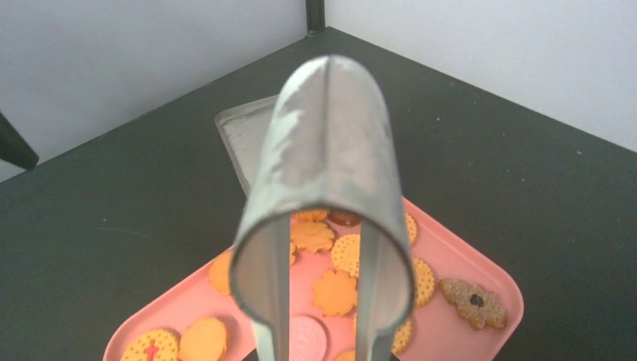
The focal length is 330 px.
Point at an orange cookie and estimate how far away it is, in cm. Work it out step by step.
Position in the image: (335, 300)
Opposite edges: (334, 271), (334, 315)
Apparent size = 315 - 271 = 44 px
Physical size ≈ 3.9 cm
Distance = focal length · physical size / apparent size = 330 · 3.9 / 44 = 29.2 cm
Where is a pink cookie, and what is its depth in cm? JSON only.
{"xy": [308, 338], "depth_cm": 26.3}
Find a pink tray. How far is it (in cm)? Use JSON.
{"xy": [445, 340], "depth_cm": 26.1}
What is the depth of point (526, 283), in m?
0.290
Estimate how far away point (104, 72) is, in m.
0.493
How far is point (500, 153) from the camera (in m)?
0.400
